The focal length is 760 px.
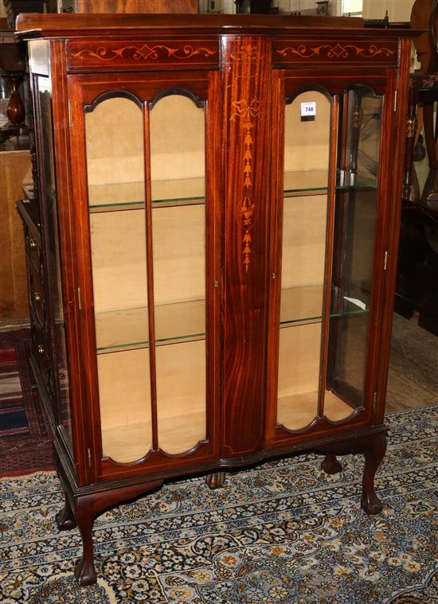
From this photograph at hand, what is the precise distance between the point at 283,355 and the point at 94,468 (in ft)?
2.16

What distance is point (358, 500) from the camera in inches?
105

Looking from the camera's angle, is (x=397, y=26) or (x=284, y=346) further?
(x=397, y=26)

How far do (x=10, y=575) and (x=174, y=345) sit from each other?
0.85 m

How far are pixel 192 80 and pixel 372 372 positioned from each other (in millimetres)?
1086

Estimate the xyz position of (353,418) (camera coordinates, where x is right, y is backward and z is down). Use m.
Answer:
(0.43, -2.44, 0.37)

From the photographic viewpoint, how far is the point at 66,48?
5.82 ft

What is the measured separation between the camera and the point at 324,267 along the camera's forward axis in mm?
2283

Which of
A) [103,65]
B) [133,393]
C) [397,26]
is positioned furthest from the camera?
[397,26]

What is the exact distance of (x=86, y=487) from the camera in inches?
84.7

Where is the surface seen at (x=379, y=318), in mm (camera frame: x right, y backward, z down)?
(500, -2367, 52)

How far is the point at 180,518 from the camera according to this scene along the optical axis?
100 inches

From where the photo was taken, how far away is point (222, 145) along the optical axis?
1984 mm

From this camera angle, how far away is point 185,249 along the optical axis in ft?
6.85

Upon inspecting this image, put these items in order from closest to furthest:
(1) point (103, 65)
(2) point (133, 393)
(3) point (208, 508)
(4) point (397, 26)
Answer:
1. (1) point (103, 65)
2. (2) point (133, 393)
3. (3) point (208, 508)
4. (4) point (397, 26)

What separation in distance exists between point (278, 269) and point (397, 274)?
2597 millimetres

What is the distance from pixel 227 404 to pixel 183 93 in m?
0.90

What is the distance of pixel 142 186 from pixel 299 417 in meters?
0.88

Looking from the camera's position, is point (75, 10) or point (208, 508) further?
point (208, 508)

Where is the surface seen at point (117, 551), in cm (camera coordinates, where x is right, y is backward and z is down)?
(-32, -238, 78)

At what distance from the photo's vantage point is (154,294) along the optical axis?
2.10 meters

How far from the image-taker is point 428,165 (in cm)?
530

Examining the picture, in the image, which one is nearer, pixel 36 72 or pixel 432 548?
pixel 36 72
